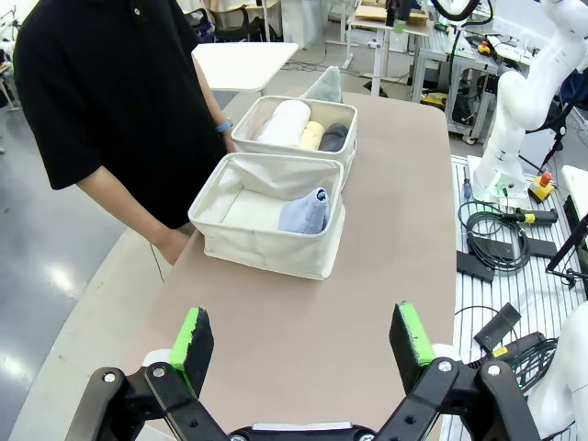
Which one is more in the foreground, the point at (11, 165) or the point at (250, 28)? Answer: the point at (11, 165)
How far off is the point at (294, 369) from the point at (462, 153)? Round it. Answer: about 2.4 metres
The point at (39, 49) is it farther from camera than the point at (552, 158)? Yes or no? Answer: no
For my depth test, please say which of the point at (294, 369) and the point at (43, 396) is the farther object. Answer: the point at (43, 396)
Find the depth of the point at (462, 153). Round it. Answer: about 2.4 metres
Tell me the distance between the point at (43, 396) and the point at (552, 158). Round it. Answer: about 4.2 metres
